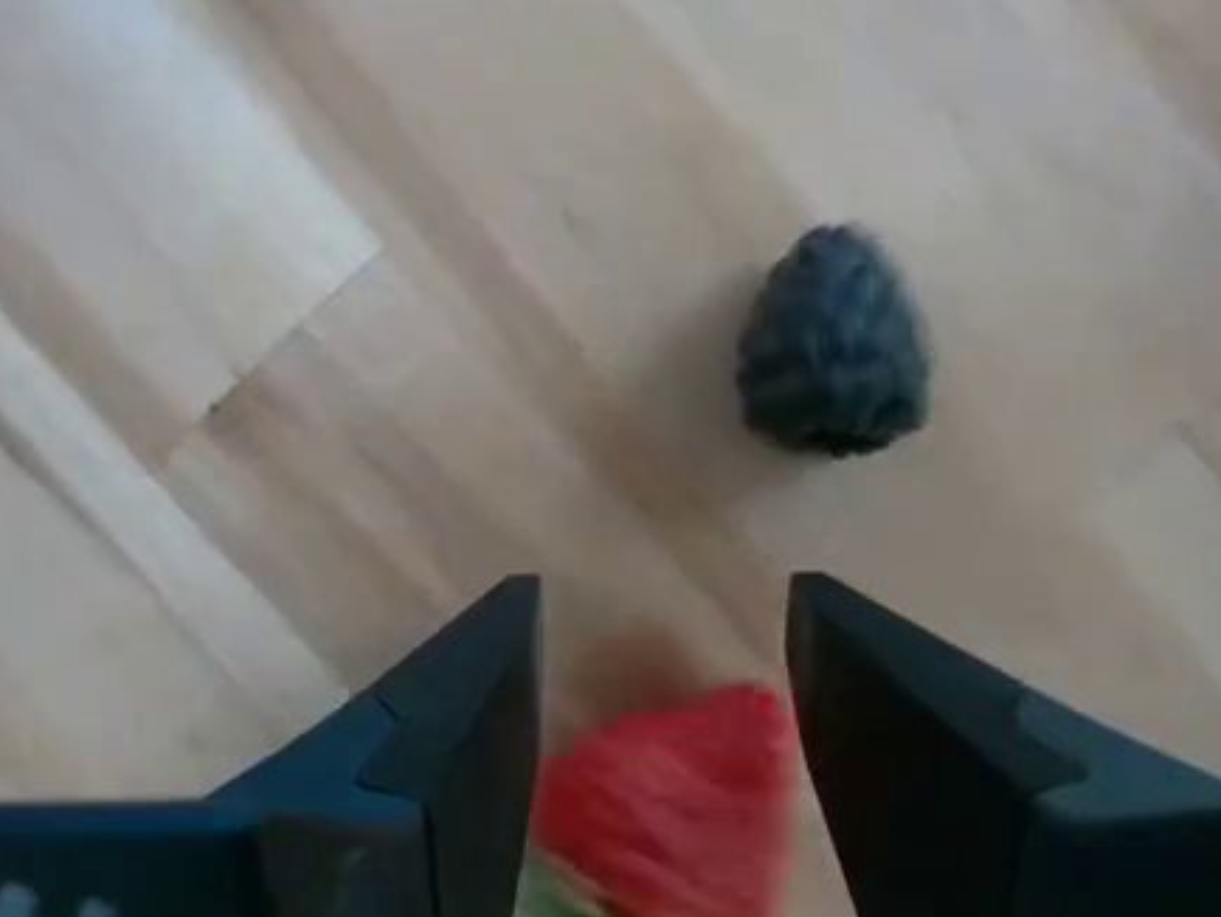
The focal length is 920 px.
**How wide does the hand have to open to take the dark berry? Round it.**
Approximately 2 cm.

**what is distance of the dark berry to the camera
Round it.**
Approximately 10 cm.

